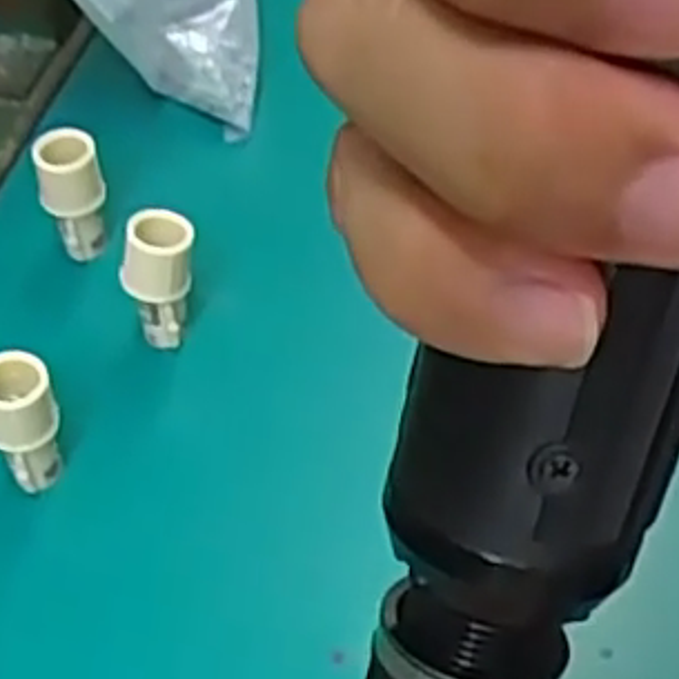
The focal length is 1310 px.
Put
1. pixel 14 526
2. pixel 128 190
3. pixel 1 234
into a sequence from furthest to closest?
pixel 128 190
pixel 1 234
pixel 14 526

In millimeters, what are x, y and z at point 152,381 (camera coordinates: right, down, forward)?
(-56, 13, 386)

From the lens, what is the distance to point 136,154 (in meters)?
0.465

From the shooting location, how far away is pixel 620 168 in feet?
0.405

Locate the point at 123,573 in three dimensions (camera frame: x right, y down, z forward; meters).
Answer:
(-0.057, 0.061, 0.337)

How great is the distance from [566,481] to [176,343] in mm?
249

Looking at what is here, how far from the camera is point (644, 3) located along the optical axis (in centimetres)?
12.0

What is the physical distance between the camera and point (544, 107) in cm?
12.4

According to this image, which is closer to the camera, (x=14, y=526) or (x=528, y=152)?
(x=528, y=152)

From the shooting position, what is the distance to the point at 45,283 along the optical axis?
410 millimetres

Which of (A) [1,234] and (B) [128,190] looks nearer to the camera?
(A) [1,234]

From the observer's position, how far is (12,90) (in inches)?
18.48

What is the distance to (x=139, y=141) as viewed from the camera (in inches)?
18.30

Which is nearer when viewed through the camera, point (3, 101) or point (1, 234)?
point (1, 234)

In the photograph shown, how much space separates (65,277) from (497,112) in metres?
0.307

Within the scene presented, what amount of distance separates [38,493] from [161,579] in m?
0.048

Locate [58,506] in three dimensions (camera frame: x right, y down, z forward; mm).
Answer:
(-77, 46, 352)

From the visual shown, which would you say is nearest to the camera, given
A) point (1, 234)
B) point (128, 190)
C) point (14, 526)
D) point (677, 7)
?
point (677, 7)

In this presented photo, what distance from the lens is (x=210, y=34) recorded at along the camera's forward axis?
0.447 m

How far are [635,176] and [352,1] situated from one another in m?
0.034

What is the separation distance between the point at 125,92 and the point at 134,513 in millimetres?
183

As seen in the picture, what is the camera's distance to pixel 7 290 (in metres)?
0.404

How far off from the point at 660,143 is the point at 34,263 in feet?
1.034
